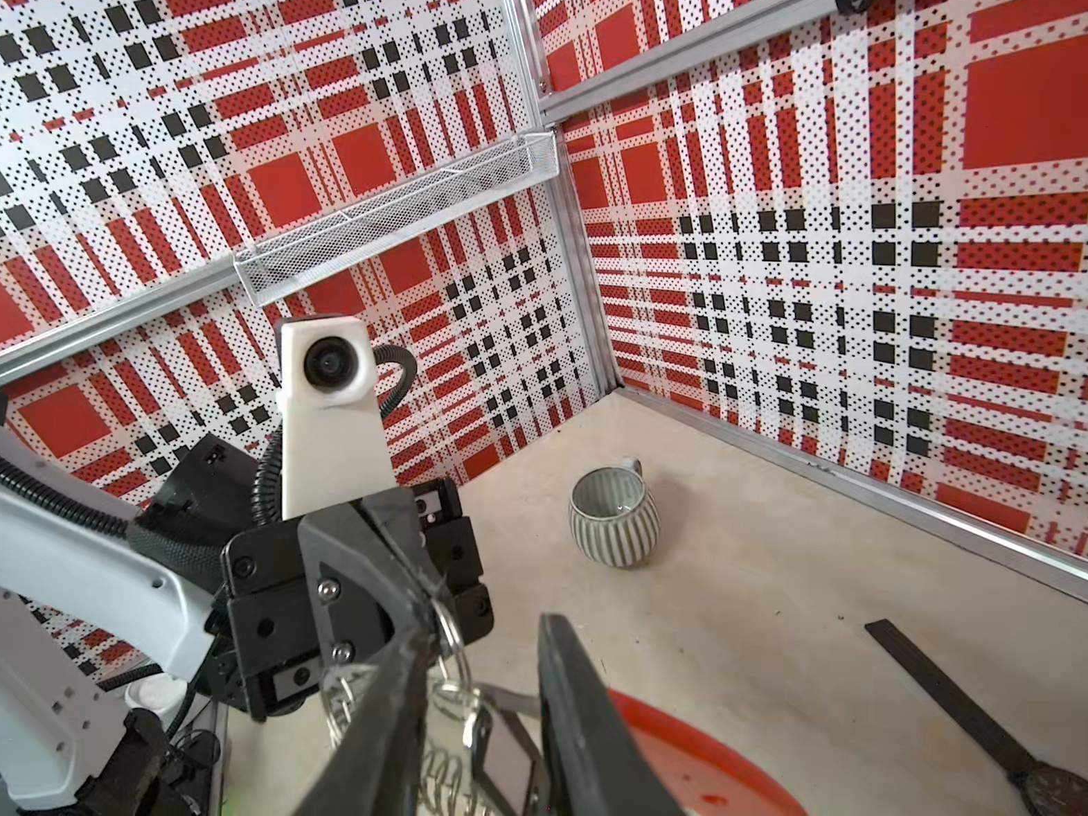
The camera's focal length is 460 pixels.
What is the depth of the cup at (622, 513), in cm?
50.2
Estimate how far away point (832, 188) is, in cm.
44.6
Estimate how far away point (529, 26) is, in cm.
66.7
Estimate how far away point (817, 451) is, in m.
0.602
